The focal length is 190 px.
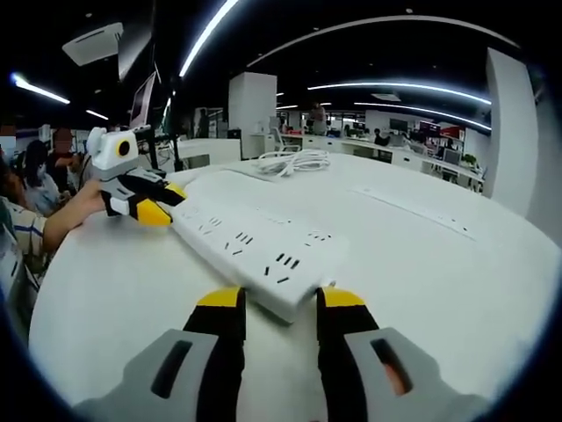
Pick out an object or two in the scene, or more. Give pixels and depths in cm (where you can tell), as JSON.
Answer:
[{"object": "cable", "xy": [294, 162]}, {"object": "strip", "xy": [255, 246], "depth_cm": 14.8}]

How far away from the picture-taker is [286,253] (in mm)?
136

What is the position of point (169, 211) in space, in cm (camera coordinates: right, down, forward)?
(-15.1, 0.3, 22.2)

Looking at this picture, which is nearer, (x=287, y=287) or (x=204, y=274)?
(x=287, y=287)

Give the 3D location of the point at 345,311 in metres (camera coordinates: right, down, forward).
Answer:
(0.032, 0.050, 0.076)

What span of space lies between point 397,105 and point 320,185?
17.969 ft

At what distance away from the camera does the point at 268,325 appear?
105mm

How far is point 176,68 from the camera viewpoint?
2882mm

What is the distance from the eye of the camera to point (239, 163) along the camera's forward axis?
1.963ft

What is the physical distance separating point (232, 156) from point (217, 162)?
0.619 ft

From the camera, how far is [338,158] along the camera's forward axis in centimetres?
76.4

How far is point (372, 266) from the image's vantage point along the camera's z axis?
0.155 m

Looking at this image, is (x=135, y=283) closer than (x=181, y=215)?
Yes

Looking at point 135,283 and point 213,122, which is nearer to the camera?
point 135,283

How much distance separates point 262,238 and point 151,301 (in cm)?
11.2

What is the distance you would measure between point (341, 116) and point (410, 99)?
2.248 metres

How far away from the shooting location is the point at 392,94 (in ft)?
11.744

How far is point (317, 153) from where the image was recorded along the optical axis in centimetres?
53.1
